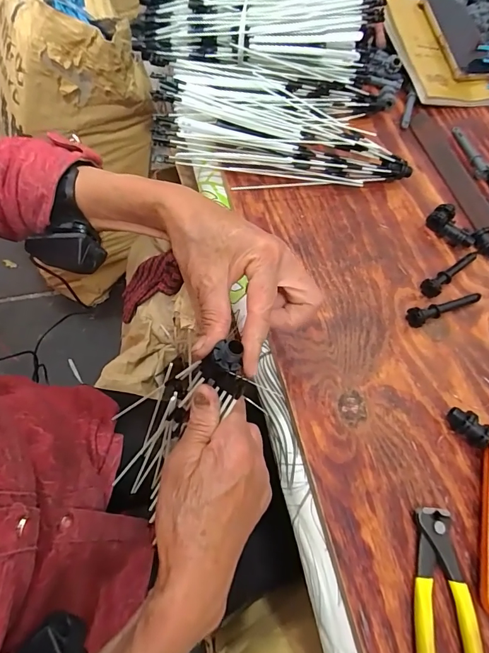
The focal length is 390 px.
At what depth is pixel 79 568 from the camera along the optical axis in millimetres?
365

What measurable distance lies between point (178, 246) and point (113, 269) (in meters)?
1.013

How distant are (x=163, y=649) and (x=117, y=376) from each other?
64.0 cm

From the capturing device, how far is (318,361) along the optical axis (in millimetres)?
392

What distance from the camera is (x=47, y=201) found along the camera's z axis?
30.8cm

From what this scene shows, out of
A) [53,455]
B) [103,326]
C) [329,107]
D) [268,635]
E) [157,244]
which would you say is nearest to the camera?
[53,455]

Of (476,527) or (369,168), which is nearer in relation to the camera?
(476,527)

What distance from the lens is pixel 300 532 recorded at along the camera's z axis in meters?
0.352

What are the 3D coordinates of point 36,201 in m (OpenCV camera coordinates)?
(-0.172, -0.104, 0.311)

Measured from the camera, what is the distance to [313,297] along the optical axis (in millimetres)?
295

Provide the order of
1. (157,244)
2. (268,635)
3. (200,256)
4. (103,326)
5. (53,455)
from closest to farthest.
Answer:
(200,256) < (53,455) < (268,635) < (157,244) < (103,326)

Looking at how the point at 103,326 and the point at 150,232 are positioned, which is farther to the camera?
the point at 103,326

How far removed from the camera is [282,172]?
1.611 ft

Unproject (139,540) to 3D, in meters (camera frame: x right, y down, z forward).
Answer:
(-0.130, 0.261, 0.487)

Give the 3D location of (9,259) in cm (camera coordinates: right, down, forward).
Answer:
(-76.9, -22.1, 124.5)

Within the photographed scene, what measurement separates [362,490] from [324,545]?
56 mm

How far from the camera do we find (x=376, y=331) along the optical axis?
0.417 metres

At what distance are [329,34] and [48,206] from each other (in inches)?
17.00

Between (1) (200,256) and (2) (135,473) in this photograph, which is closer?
(1) (200,256)

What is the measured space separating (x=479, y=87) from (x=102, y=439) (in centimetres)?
78.5

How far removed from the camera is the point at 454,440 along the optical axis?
0.377m

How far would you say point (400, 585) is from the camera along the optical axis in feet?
1.056

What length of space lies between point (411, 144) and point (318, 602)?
0.576 meters
